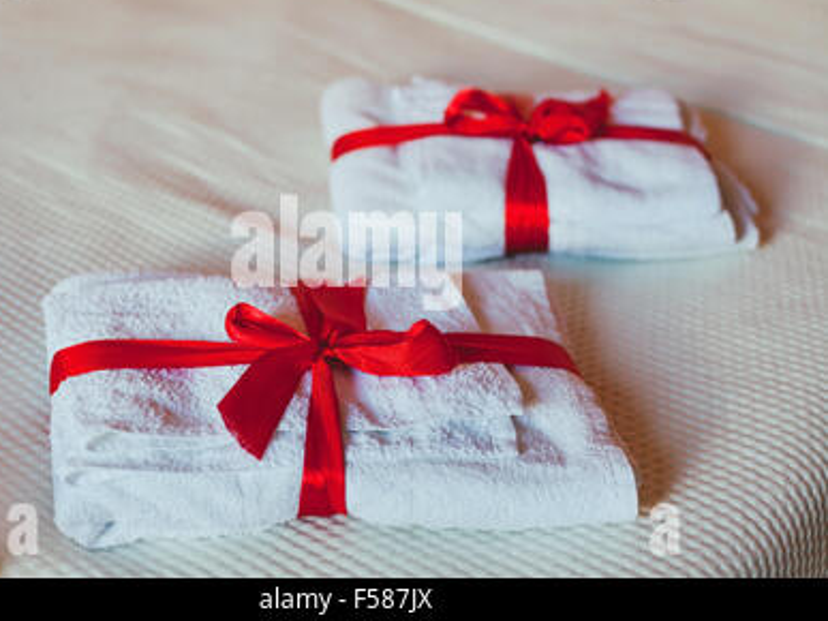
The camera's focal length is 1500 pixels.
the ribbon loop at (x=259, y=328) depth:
95 centimetres.
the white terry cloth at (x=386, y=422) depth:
92 centimetres.
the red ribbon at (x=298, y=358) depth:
94 centimetres.
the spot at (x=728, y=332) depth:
111 centimetres.
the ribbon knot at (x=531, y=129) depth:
120 centimetres.
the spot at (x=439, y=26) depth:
154 centimetres.
